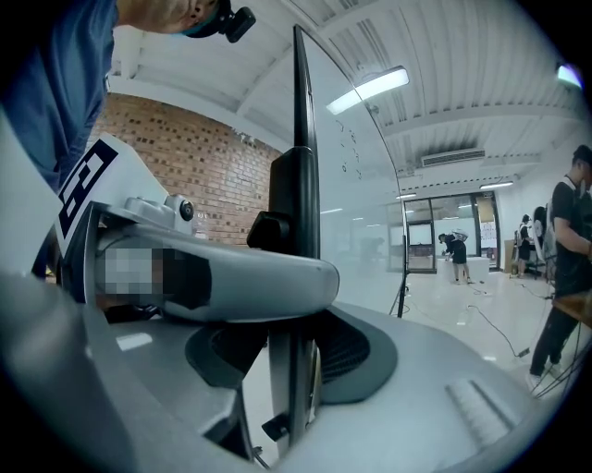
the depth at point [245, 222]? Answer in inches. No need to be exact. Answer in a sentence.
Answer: Point [245, 222] appears at a camera distance of 50 in.
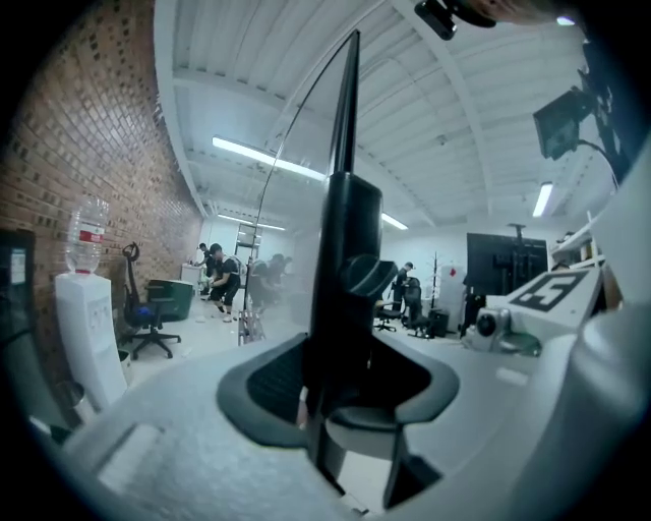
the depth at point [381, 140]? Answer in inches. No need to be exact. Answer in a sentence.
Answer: Point [381, 140] appears at a camera distance of 59 in.
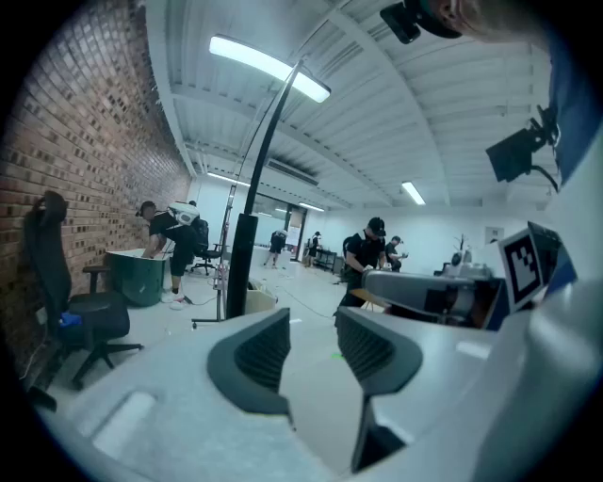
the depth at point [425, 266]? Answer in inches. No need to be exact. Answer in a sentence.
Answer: Point [425, 266] appears at a camera distance of 99 in.
